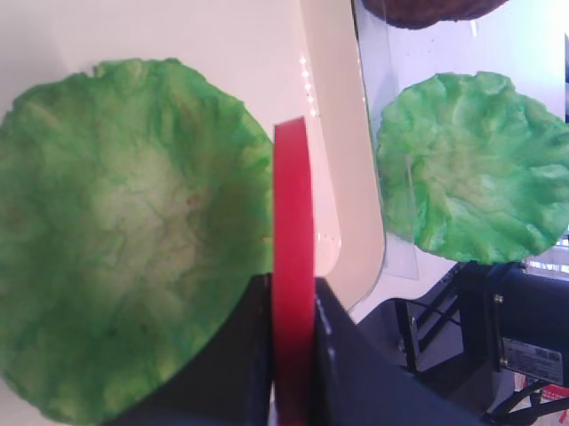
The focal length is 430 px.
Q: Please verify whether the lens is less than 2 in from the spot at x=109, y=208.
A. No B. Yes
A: A
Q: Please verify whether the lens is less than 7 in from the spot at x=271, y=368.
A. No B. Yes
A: B
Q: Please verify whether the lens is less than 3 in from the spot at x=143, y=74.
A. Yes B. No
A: B
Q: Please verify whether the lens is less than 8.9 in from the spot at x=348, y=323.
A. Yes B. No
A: A
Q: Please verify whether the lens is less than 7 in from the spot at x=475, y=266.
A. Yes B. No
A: B
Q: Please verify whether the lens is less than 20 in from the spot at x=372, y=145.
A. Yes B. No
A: A
